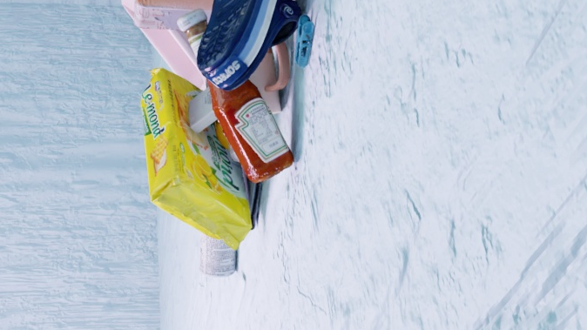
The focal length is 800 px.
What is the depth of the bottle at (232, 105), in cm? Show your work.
Edge pixels: (180, 18), (286, 168)
Physical span ≈ 20.8 cm
Span in pixels = sqrt((286 - 180)^2 + (168 - 18)^2) = 184 px
Depth = focal length * physical span / span in pixels = 800 * 20.8 / 184 = 90.4 cm
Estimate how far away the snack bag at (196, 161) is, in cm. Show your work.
Edge pixels: (153, 69), (235, 250)
Physical span ≈ 27.4 cm
Span in pixels = sqrt((235 - 153)^2 + (250 - 69)^2) = 199 px
Depth = focal length * physical span / span in pixels = 800 * 27.4 / 199 = 110.2 cm
